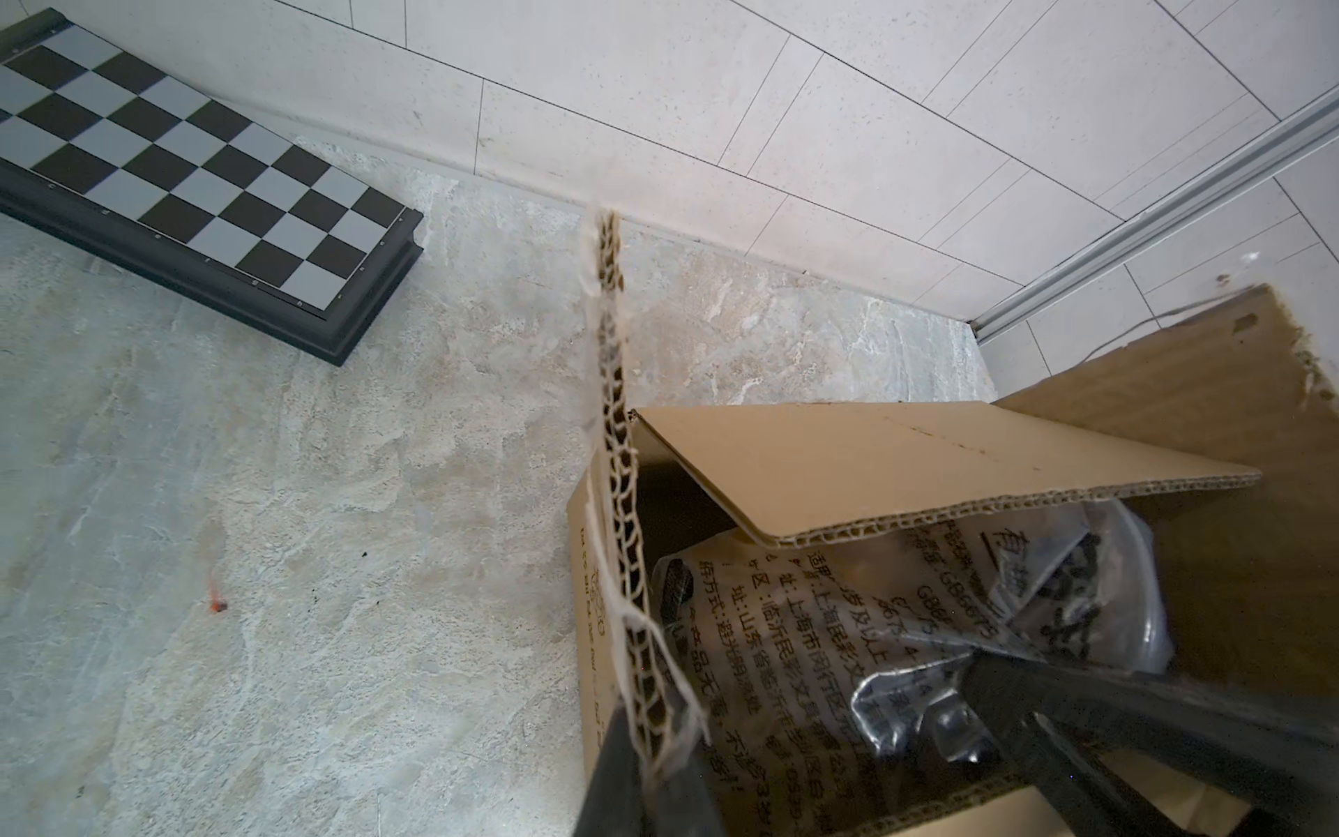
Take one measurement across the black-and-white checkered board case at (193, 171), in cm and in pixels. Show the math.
Real size ≈ 12.8 cm
Edges: (138, 272), (229, 109)
Size in pixels = √((229 − 138)² + (272 − 109)²) = 187 px
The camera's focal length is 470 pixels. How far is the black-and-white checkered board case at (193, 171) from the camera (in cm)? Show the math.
Depth = focal length × real size / size in pixels = 470 × 12.8 / 187 = 32.2 cm
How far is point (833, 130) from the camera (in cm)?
47.6
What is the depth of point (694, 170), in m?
0.500
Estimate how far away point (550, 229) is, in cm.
46.5
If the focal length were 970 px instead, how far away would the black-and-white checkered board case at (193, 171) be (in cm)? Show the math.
Depth = focal length × real size / size in pixels = 970 × 12.8 / 187 = 66.4 cm
